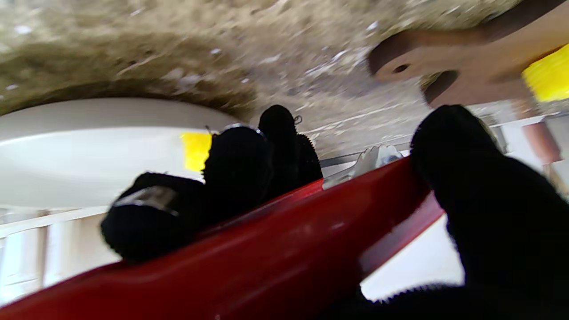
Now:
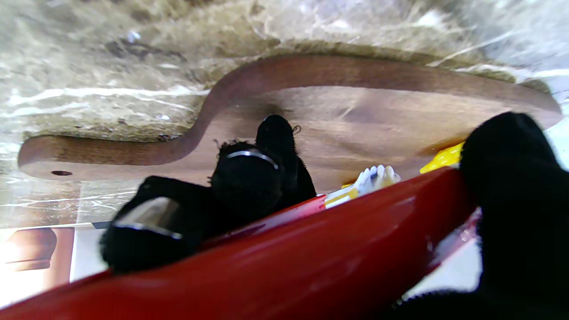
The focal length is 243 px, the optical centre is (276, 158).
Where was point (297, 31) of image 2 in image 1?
out of view
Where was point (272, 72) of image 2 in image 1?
out of view
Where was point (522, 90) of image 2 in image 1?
out of view
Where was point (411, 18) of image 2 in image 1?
out of view
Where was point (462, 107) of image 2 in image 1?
out of view
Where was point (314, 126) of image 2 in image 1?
out of view
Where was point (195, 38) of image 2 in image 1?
out of view
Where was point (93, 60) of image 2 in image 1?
out of view
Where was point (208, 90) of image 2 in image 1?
out of view
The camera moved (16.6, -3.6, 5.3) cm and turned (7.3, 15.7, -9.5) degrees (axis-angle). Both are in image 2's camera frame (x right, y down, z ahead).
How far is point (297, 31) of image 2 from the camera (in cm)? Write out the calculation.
Match in image 1: out of view, so can't triangulate
Depth ≈ 8.4 cm
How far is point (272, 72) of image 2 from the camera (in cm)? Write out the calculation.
Match in image 1: out of view, so can't triangulate
Depth ≈ 9.1 cm
